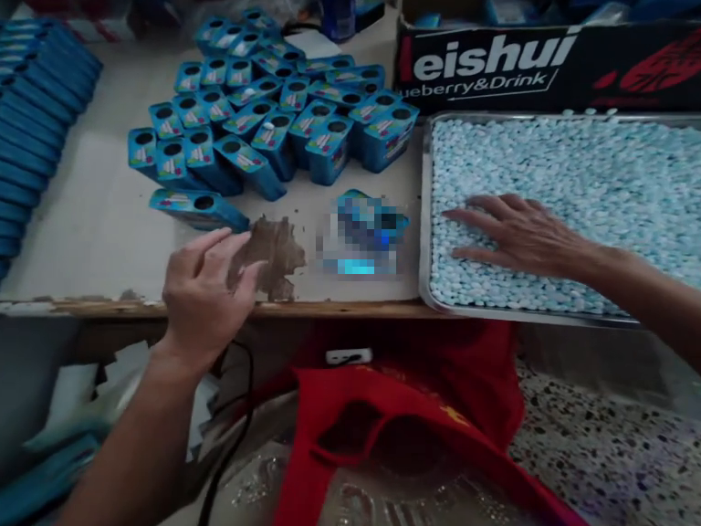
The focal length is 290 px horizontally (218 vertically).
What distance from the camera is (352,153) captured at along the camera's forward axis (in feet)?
1.39

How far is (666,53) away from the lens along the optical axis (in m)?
0.30

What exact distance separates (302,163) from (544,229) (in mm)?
342

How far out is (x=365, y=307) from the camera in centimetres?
36.7

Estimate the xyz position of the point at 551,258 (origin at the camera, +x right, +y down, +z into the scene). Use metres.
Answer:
(0.210, -0.008, 0.311)

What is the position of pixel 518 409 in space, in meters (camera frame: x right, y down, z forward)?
(0.228, 0.261, 0.428)

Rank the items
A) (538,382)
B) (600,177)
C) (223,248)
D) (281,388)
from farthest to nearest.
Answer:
(538,382) > (600,177) > (281,388) > (223,248)

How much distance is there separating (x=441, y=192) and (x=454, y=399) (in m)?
0.36

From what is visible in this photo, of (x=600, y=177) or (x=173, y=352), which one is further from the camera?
(x=600, y=177)

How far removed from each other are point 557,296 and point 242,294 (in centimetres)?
35.2

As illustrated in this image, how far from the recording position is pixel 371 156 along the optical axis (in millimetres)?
385

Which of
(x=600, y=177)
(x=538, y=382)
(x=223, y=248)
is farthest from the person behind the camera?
(x=538, y=382)

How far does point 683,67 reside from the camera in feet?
1.06

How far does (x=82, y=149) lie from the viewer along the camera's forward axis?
45.1cm

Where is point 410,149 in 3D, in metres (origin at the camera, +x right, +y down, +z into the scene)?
(0.092, -0.234, 0.435)

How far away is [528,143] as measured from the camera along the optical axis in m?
0.41

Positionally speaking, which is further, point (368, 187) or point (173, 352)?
point (368, 187)

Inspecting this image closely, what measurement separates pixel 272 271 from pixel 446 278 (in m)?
0.23

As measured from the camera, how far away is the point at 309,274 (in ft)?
1.28

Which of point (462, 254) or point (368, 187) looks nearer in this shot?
point (462, 254)

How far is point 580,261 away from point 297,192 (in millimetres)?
361

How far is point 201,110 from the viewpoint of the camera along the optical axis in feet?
1.19

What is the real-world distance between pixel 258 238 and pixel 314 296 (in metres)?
0.14
